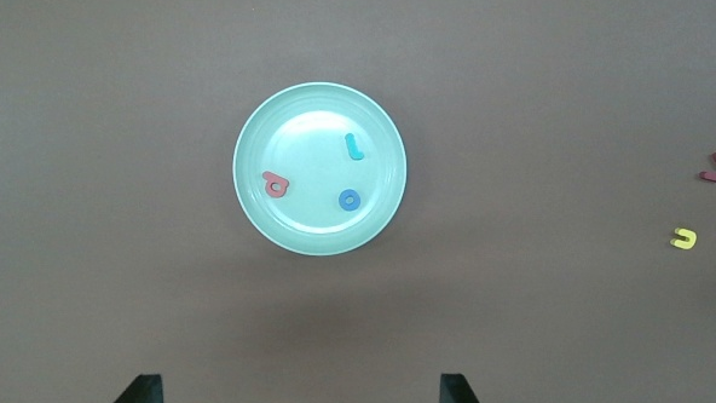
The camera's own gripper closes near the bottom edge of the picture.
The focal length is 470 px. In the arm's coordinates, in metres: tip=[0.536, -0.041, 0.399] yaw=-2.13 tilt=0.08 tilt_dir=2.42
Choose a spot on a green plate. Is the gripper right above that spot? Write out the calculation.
Green plate: at (319, 165)
Going straight down, the gripper lands at: (328, 203)
Offset right in the picture ≈ -0.010 m
Offset up in the picture ≈ 0.046 m
Picture right, in the arm's axes = (cos(yaw), sin(yaw)) = (cos(-2.13), sin(-2.13)) = (-0.531, -0.848)
Picture up, in the arm's axes = (-sin(yaw), cos(yaw)) = (0.848, -0.531)
Move = offset right × picture right + offset up × picture up = -0.010 × (-0.531, -0.848) + 0.046 × (0.848, -0.531) = (0.044, -0.016) m
New position = tip + move = (0.536, -0.041) + (0.044, -0.016) = (0.580, -0.057) m
Length of the move = √(0.044² + (-0.016)²) = 0.047 m
Lined up (within 0.02 m)? 0.047 ≥ 0.02, so no
